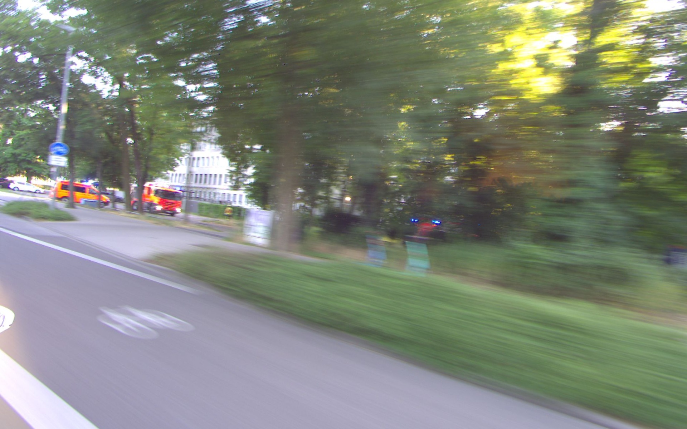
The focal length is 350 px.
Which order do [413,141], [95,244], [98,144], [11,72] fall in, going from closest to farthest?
[413,141] → [95,244] → [11,72] → [98,144]

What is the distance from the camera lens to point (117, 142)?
30.0 metres

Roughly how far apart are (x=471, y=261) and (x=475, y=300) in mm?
6322

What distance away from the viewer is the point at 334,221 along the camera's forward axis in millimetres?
17049

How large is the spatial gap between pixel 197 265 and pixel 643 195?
15.7m

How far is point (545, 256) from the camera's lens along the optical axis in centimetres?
936

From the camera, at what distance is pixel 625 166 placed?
1420 cm

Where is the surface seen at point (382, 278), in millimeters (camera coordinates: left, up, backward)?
(-612, -854, -5777)

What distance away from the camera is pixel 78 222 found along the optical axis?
1619cm

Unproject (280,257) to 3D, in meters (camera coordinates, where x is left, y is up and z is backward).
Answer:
(1.28, -0.63, -6.99)

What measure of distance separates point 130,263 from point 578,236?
40.1 ft

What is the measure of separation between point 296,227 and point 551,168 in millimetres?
8930

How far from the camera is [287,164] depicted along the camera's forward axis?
279 inches

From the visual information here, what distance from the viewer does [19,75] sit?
1929cm

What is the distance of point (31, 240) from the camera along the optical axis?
1007cm

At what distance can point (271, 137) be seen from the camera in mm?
9024

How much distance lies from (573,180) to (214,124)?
10185 mm

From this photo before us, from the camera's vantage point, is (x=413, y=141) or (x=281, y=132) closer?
(x=413, y=141)

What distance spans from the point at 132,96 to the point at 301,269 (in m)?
5.36

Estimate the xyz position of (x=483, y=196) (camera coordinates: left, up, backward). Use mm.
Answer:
(-7358, 1446, -18822)

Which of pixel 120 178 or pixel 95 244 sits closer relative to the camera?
pixel 95 244

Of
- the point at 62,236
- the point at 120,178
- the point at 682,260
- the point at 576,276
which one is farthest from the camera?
the point at 120,178

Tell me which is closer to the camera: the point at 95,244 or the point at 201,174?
the point at 95,244
